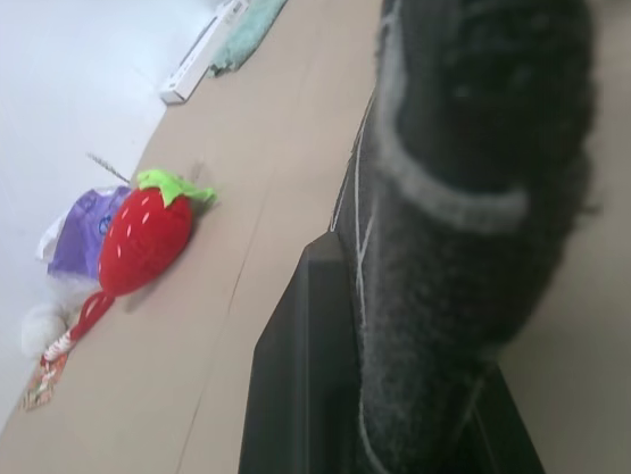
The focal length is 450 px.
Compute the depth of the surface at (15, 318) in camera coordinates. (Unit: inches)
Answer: 20.2 inches.
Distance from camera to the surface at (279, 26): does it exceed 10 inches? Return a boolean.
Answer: True
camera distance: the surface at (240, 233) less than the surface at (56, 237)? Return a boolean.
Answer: True
